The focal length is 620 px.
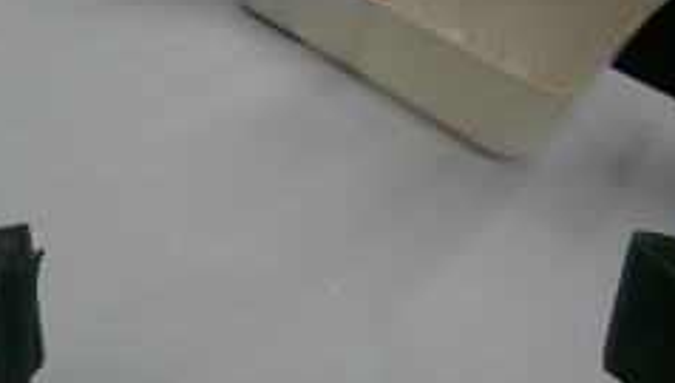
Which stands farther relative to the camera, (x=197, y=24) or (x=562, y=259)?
(x=197, y=24)

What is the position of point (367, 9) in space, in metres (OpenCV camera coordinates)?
(0.015, -0.100, 0.353)

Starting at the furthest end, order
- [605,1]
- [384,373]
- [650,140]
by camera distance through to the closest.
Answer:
[650,140]
[605,1]
[384,373]

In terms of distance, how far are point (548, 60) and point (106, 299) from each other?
34.9 cm

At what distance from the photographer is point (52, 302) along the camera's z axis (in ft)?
0.66

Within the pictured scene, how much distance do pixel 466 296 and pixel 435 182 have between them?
76mm

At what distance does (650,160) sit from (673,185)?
0.99 inches

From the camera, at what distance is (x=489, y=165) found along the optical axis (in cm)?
35.7

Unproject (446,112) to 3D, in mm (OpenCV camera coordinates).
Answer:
(60, -44, 358)

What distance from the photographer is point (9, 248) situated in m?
0.07

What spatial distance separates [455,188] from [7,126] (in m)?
0.22

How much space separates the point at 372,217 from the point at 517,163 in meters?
0.12

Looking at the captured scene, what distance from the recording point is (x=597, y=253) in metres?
0.32

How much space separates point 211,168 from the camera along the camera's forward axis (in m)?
0.28

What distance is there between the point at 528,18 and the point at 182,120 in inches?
10.24

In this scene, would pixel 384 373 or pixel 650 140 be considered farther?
pixel 650 140

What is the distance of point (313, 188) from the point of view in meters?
0.29

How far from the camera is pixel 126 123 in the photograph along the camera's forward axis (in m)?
0.28

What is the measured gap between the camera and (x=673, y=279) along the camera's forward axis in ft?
0.27

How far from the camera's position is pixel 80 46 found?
321mm

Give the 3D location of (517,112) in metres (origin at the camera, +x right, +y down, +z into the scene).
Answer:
(0.092, -0.040, 0.336)

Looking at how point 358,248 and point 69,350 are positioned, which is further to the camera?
point 358,248

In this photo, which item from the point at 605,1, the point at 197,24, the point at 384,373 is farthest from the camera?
the point at 605,1
